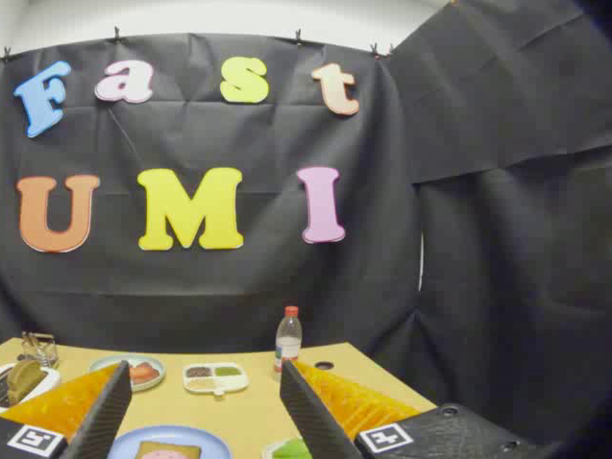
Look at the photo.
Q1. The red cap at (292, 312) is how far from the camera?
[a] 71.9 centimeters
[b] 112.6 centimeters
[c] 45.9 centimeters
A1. a

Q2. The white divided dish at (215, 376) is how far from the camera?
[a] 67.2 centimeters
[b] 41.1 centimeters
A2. a

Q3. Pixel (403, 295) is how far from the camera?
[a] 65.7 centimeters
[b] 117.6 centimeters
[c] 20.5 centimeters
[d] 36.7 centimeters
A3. b

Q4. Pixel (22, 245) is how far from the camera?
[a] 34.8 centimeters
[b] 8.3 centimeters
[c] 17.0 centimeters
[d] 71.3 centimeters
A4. d

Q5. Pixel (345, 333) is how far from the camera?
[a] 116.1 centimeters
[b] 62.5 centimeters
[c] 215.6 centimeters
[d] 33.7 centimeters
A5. a

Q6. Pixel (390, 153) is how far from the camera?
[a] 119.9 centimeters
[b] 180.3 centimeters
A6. a

